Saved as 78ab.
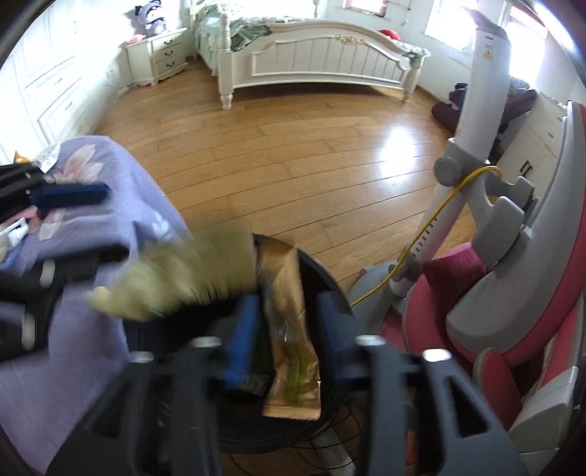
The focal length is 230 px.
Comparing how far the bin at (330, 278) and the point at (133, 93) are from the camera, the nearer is the bin at (330, 278).
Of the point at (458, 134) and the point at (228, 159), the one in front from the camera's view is the point at (458, 134).
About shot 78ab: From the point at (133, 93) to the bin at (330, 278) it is 2714 millimetres.
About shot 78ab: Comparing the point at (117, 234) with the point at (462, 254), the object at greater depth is the point at (462, 254).
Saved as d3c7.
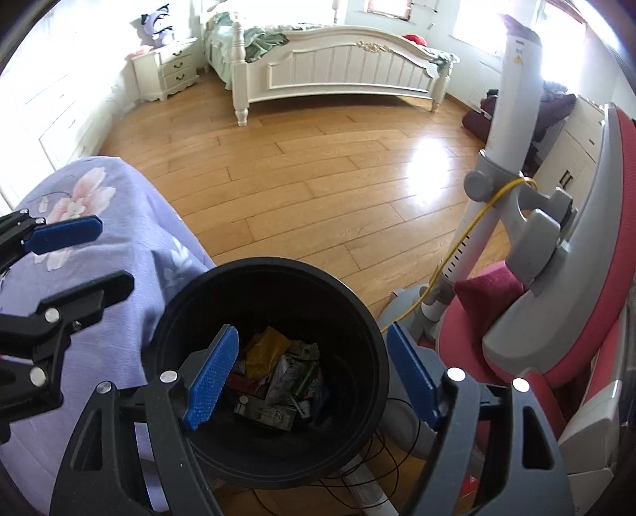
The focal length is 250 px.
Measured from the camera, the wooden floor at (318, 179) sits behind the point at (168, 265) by 838 millimetres.
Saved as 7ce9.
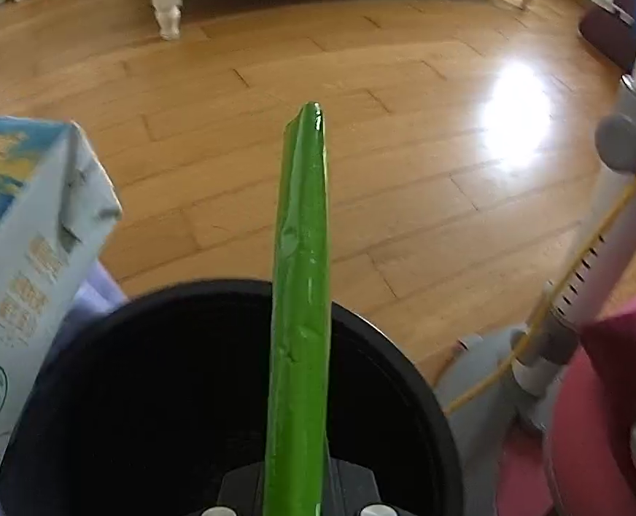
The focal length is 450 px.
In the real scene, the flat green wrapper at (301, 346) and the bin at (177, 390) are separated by 268 millimetres, point to point.
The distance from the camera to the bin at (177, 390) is 311 millimetres.
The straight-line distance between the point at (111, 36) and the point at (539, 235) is 1505 millimetres.
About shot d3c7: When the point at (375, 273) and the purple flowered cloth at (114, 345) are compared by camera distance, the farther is the point at (375, 273).
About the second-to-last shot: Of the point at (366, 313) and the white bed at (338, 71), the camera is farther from the white bed at (338, 71).
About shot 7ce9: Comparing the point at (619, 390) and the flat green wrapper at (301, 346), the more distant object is the point at (619, 390).
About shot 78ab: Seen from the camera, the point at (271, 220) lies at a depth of 839 millimetres.
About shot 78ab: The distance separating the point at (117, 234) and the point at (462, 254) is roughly 492 millimetres.
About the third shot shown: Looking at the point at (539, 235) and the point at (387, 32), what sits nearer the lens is the point at (539, 235).
